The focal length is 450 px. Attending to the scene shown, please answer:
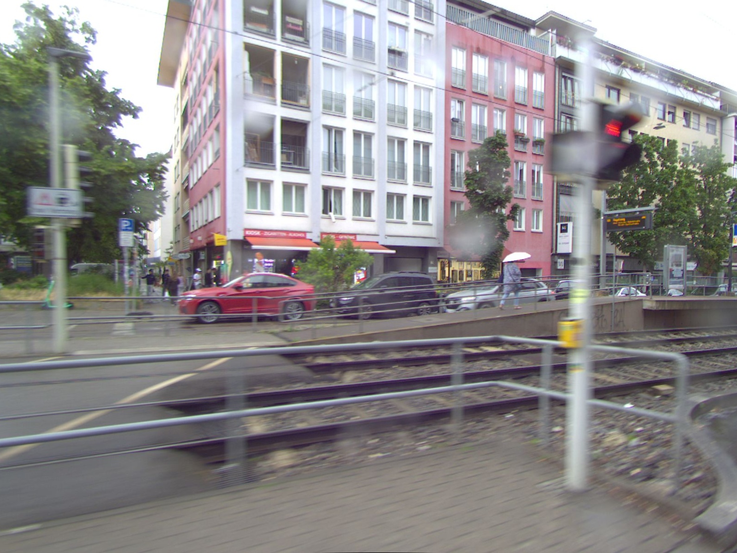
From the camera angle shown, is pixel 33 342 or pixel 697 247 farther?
pixel 697 247

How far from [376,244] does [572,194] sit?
19.4 m

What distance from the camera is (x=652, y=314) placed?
17.1 metres

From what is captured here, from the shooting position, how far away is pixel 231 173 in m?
20.5

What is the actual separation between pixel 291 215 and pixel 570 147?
19795 millimetres

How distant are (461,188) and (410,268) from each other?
5.60 metres

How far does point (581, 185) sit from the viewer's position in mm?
3163

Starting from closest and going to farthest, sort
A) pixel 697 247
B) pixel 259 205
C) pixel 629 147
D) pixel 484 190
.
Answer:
pixel 629 147 < pixel 259 205 < pixel 484 190 < pixel 697 247

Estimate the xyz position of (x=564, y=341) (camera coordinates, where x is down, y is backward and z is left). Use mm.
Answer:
(447, -3194, -1397)

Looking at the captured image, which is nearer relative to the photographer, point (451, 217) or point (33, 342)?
point (33, 342)

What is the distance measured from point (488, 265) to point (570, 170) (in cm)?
2119

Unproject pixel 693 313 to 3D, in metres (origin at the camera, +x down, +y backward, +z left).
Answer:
(1.48, -18.38, -13.40)

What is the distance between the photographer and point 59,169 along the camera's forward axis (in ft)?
65.5

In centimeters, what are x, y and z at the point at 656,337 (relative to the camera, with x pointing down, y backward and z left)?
(163, -1239, -801)

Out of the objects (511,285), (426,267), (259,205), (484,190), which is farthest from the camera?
(426,267)

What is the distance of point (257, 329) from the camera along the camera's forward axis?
1147cm

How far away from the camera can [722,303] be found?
699 inches

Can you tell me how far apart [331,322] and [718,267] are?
44.2 meters

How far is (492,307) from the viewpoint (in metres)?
14.5

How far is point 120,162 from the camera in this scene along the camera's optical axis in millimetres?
21325

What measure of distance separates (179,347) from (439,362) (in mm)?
5042

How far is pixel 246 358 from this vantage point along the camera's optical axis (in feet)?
25.6
